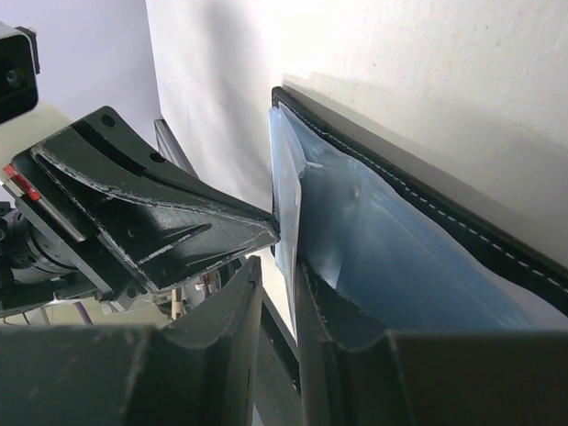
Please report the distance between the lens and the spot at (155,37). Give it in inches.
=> Roughly 19in.
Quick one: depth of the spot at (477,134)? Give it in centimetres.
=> 9cm.
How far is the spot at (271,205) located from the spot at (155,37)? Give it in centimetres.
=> 38cm or so.
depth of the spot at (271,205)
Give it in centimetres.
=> I'd say 22cm.
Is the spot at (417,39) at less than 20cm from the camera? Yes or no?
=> Yes.
